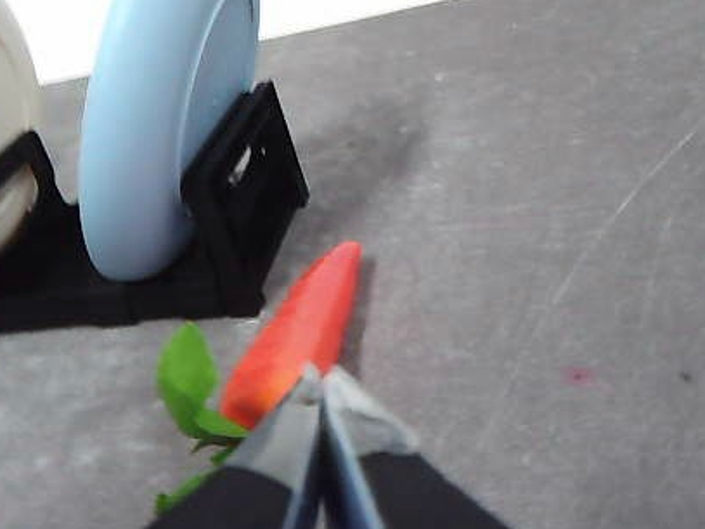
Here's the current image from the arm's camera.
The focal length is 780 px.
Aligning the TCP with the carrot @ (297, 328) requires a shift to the left.
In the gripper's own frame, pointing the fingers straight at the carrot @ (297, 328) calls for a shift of 1 cm left and 8 cm down.
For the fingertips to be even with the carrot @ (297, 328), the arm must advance 17 cm.
